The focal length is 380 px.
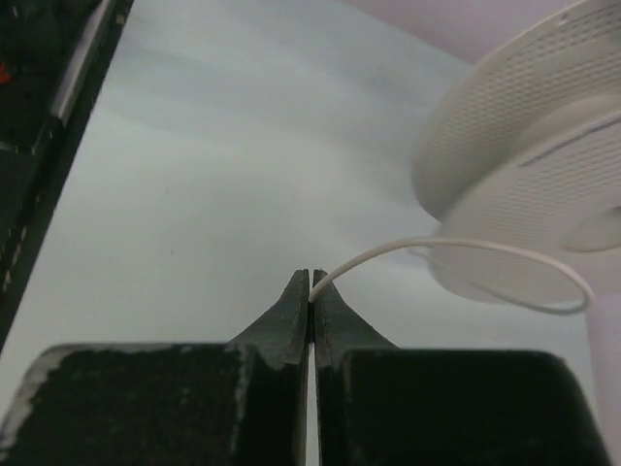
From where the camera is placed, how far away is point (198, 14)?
0.447 meters

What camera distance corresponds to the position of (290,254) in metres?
0.409

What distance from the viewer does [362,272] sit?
43.8 centimetres

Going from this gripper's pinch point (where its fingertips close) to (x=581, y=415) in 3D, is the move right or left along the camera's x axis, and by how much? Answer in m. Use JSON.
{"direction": "right", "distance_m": 0.023}

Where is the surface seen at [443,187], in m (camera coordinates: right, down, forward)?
(0.087, -0.032, 0.256)

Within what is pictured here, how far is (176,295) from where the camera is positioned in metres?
0.354

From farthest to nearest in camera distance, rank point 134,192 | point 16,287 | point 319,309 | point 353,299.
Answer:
point 353,299 > point 134,192 > point 16,287 > point 319,309

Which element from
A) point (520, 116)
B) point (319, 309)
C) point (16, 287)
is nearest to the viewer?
point (319, 309)

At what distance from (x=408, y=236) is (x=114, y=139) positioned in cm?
34.6

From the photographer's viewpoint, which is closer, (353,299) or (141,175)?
(141,175)

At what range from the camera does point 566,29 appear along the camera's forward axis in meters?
0.169

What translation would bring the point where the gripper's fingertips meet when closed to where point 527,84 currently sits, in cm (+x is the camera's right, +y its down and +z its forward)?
(10.9, -9.3, 4.1)

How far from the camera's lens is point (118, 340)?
1.069ft

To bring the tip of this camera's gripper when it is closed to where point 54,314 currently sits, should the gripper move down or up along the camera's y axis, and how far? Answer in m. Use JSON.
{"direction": "down", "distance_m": 0.049}

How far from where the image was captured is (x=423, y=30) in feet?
2.070

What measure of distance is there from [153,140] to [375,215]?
262mm

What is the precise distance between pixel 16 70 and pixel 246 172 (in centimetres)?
22.7

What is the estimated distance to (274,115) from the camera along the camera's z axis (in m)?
0.450

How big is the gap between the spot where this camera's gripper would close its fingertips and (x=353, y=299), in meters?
0.284

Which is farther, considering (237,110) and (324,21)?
(324,21)

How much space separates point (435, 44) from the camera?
0.653 metres

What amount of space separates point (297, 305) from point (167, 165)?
12.90 inches

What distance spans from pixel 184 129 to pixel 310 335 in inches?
14.37

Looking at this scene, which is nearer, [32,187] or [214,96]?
[32,187]

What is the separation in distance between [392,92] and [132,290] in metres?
0.422

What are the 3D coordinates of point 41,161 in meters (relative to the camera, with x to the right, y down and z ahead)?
(-0.247, -0.067, 0.339)

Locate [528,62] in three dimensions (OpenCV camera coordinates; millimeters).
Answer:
(104, -84, 183)
